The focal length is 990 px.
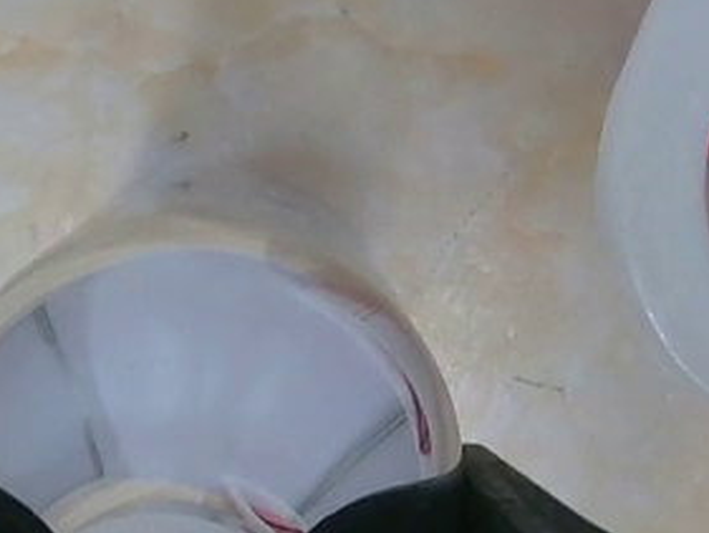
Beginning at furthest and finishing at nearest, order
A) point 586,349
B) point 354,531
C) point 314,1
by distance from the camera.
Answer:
point 586,349 > point 314,1 > point 354,531

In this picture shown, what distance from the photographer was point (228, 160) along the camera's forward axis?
0.231m

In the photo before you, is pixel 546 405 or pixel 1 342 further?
pixel 546 405

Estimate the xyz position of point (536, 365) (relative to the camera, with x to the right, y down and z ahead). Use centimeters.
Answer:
(4.4, 2.4, 24.7)

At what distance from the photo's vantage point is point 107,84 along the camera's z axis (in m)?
0.225

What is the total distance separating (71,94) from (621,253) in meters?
0.139

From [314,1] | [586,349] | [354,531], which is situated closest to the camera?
[354,531]

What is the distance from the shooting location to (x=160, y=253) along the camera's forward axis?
0.416 feet

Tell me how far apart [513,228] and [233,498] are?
139 mm

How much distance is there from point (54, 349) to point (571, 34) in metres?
0.155

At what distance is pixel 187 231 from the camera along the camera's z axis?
0.130 metres

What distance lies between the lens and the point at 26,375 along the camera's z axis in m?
0.121

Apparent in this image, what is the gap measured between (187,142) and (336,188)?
1.43 inches

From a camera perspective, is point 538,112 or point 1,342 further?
point 538,112

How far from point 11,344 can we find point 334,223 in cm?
12.1

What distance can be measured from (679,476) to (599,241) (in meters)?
0.064

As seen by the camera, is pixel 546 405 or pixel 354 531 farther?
pixel 546 405

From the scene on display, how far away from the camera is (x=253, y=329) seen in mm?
124

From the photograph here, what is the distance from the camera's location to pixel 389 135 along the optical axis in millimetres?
234

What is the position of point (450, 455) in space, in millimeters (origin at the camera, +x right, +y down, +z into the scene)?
(12, 25, 131)

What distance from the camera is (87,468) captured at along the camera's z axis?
11.8 cm

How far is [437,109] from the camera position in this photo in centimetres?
23.4

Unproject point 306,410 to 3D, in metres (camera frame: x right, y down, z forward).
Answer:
(-0.006, 0.018, 0.122)
